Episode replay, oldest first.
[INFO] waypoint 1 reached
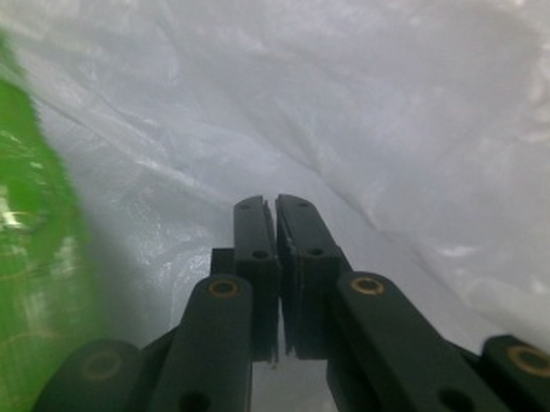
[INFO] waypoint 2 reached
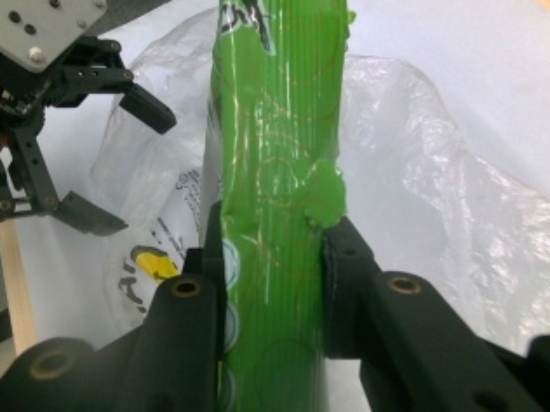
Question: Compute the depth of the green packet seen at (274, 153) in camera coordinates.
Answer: About 81 mm

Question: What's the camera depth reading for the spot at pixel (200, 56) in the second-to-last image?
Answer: About 152 mm

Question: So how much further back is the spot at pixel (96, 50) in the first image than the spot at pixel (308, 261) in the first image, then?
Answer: About 75 mm

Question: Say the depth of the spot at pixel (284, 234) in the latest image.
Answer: About 80 mm

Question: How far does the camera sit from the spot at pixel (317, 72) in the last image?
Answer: About 84 mm

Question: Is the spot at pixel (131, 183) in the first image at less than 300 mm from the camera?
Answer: Yep

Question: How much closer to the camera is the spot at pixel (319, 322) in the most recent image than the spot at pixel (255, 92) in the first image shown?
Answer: 68 mm

